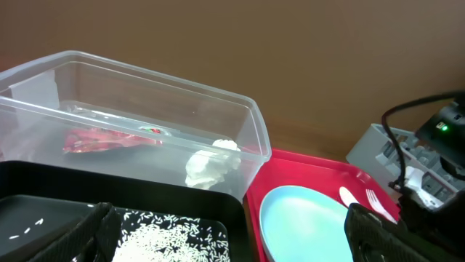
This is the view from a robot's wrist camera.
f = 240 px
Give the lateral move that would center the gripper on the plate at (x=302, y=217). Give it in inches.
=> right: 4.1 in
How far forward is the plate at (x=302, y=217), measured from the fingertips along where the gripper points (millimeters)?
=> 190 mm
